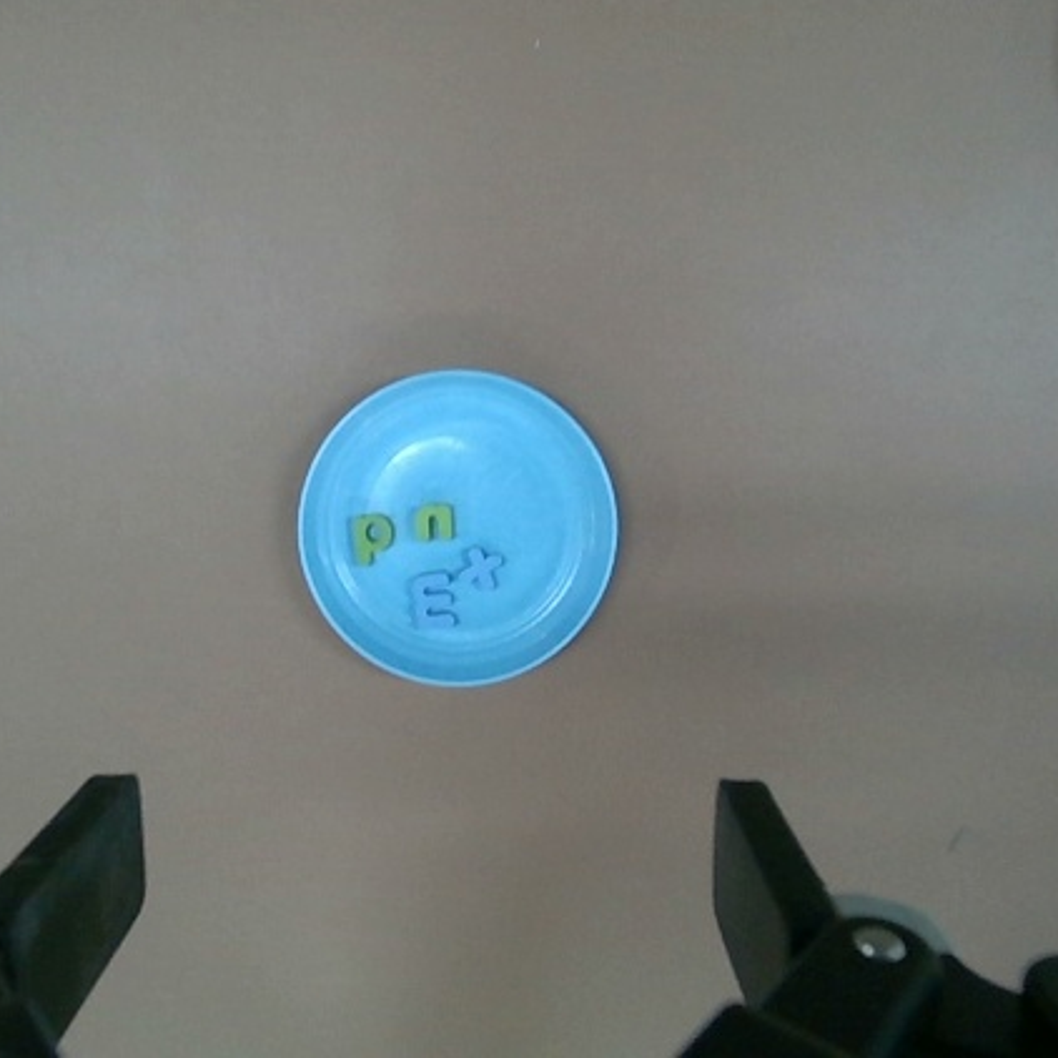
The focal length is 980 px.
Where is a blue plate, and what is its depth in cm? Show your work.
Position in the image: (457, 517)
Endpoints: (299, 529), (615, 529)
Size in pixels = 615 - 299 = 316 px
True size ≈ 19.9 cm
Depth = focal length * true size / size in pixels = 980 * 19.9 / 316 = 61.7 cm
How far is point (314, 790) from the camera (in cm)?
64.6
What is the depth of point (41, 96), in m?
0.604
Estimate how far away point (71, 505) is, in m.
0.625
